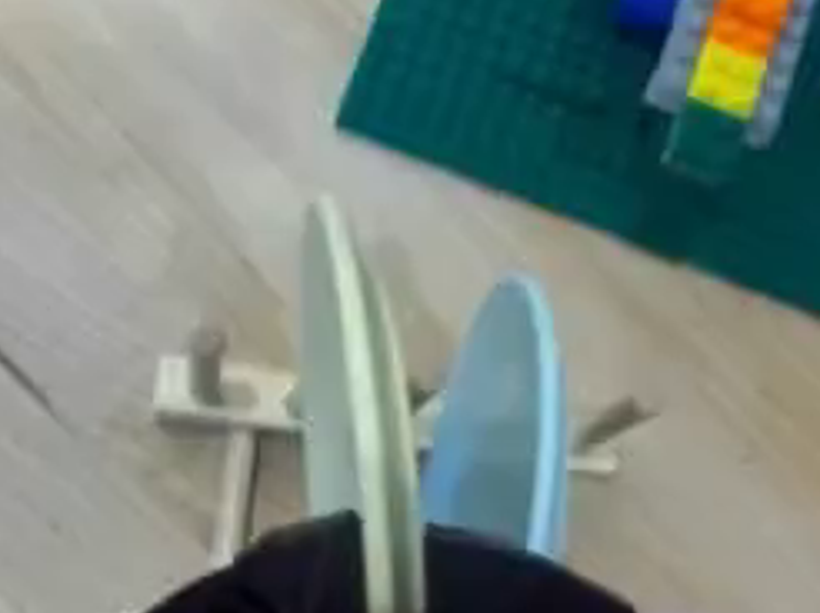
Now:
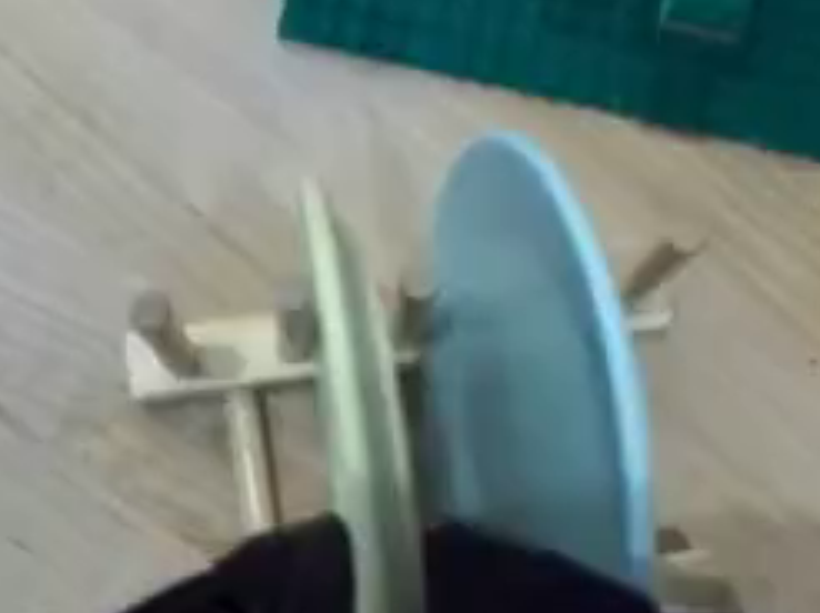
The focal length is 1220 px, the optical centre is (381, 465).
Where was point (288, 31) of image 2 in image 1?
[343, 122]
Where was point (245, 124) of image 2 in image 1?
[296, 196]
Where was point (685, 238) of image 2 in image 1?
[651, 343]
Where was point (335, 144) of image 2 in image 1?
[370, 224]
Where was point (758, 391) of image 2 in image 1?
[698, 478]
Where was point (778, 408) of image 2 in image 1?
[713, 494]
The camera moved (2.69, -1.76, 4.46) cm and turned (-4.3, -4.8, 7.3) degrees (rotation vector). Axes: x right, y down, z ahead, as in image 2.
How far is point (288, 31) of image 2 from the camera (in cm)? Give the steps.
Same point in image 1: (343, 122)
Lens distortion: small
Without the rotation = (343, 122) rotated by (4.3, 4.8, -7.3) degrees = (395, 23)
Disparity in x = 395 - 288 = 107 px
Pixels from centre = 395 - 381 = 14 px
Depth = (focal length × move right - pixels from centre × move ahead) / disparity = (1220 × 2.69 - 14 × 4.46) / 107 = (3281.8 - 62.44) / 107 = 3219.36 / 107 = 30.1 cm
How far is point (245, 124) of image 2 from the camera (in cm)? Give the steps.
Same point in image 1: (296, 196)
Lens distortion: small
Without the rotation = (296, 196) rotated by (4.3, 4.8, -7.3) degrees = (358, 106)
Disparity in x = 358 - 245 = 113 px
Pixels from centre = 358 - 381 = -23 px
Depth = (focal length × move right - pixels from centre × move ahead) / disparity = (1220 × 2.69 - (-23) × 4.46) / 113 = (3281.8 - (-102.58)) / 113 = 3384.38 / 113 = 30.0 cm
